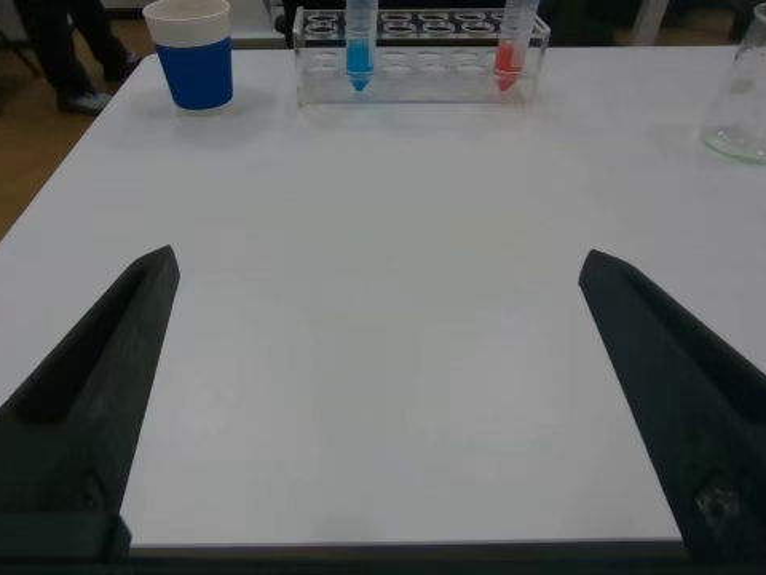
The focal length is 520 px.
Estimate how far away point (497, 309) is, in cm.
31.1
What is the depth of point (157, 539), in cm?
21.6
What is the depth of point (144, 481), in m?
0.234
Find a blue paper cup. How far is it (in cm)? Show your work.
Location: (190, 23)
Opposite edges: (160, 56), (230, 53)
Apparent span = sqrt((230 - 160)^2 + (56 - 53)^2) = 70 px
Physical span: about 6.2 cm
Distance = focal length * physical span / apparent span = 520 * 6.2 / 70 = 46.1 cm
